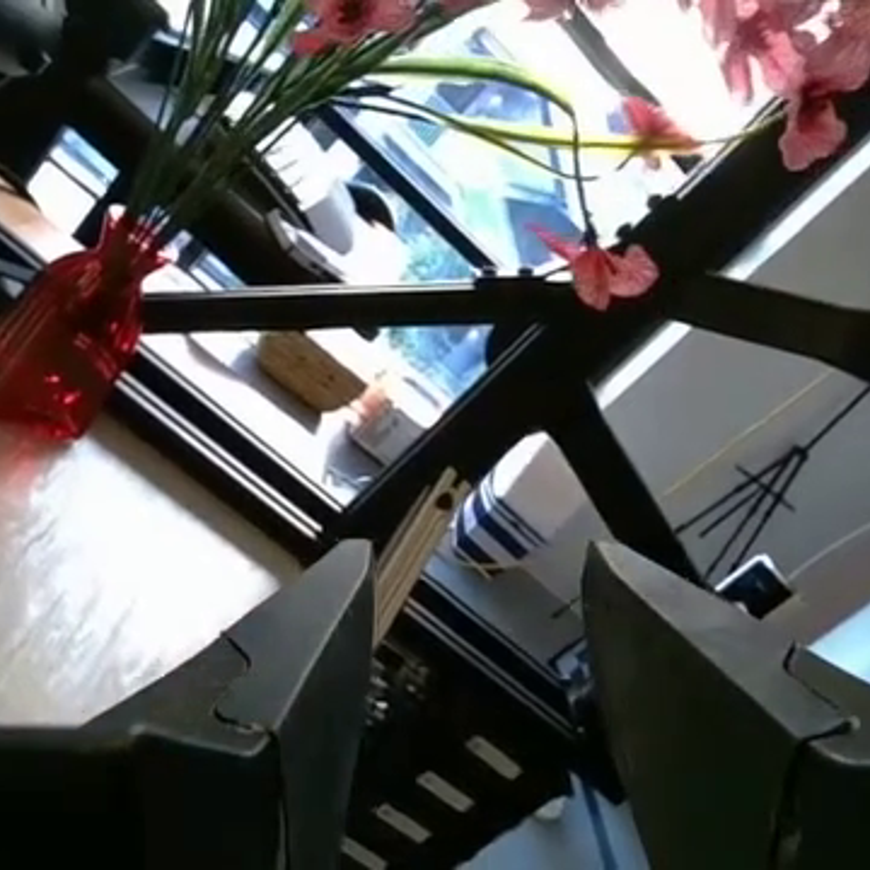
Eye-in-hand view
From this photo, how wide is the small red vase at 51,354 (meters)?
Approximately 0.057 meters.
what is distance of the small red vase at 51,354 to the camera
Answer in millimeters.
Roughly 366 millimeters.
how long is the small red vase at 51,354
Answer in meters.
Around 0.094 meters long.
